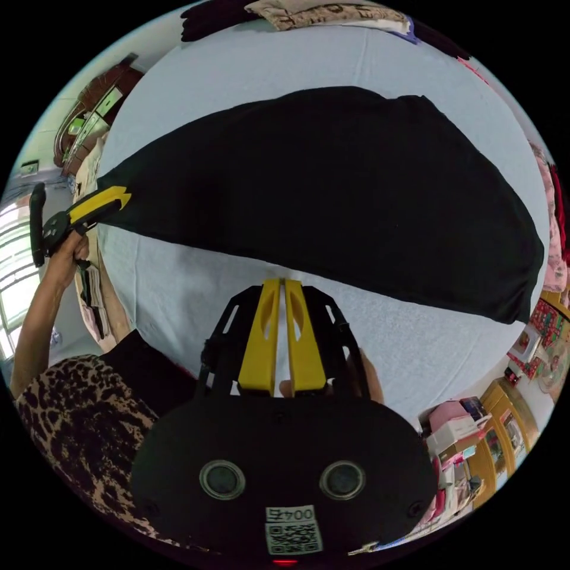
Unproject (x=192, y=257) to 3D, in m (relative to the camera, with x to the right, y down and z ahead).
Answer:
(-0.136, -0.049, 0.216)

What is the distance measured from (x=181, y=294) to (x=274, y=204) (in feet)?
0.640

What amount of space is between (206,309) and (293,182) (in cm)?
20.8

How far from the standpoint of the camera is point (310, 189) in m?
0.163

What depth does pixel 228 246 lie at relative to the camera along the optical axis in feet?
0.655

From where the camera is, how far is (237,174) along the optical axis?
171 millimetres

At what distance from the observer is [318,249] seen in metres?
0.180

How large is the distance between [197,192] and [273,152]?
114mm

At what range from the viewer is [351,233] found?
0.552 feet

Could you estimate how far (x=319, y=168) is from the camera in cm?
15.4

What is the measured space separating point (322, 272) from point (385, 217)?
3.78 inches

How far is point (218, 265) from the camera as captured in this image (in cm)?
21.0

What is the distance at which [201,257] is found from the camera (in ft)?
0.697

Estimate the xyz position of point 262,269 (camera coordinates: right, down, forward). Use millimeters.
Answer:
(-30, -27, 199)

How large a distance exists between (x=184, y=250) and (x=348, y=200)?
22.8cm

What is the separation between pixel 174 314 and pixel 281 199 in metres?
0.252

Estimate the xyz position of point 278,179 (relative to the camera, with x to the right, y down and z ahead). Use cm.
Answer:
(-0.9, -12.8, 16.5)

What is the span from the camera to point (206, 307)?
0.232 metres
